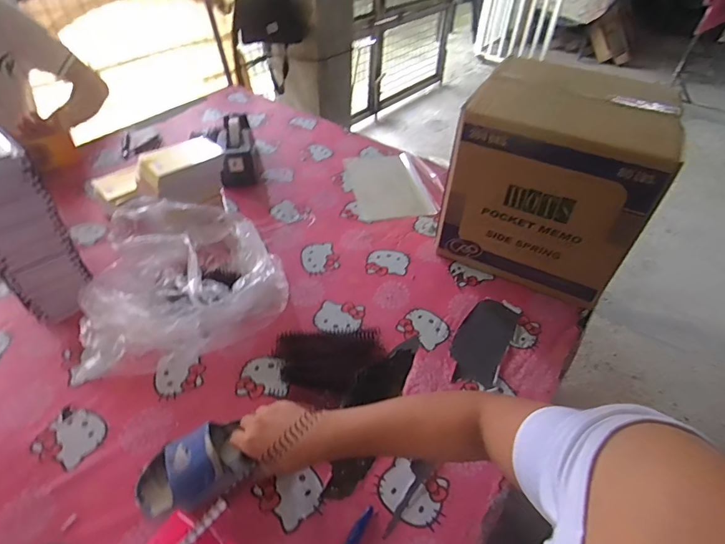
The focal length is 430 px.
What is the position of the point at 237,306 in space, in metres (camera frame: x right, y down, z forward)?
(-0.189, 0.052, 0.644)

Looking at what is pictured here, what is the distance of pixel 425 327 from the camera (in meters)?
0.714

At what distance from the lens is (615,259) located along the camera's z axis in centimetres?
67.1

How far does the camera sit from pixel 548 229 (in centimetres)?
69.3

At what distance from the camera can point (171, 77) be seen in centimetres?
184.9

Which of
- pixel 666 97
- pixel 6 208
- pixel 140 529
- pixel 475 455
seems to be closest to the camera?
pixel 475 455

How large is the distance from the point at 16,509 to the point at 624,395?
181.9 cm

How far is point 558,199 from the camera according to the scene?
0.643 meters

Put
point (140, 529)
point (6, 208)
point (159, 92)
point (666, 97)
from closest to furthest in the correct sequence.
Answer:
point (140, 529), point (6, 208), point (666, 97), point (159, 92)

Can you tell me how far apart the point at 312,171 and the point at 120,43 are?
3.843 feet

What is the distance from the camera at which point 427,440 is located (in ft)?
1.477

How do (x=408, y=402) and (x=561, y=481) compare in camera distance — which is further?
(x=408, y=402)

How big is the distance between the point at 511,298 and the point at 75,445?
696mm

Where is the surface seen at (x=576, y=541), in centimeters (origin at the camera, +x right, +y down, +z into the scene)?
(11.3, 14.2, 22.6)

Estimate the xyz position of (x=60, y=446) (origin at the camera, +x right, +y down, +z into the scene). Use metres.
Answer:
(-0.393, 0.226, 0.554)

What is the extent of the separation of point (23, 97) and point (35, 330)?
0.754 metres

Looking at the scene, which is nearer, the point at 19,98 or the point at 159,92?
the point at 19,98

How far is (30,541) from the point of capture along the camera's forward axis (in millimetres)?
478

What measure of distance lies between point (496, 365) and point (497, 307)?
0.403ft

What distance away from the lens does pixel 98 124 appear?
1742mm

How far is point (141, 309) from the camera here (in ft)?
1.996

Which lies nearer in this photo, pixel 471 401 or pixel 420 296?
pixel 471 401

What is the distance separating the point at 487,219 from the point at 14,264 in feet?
2.390
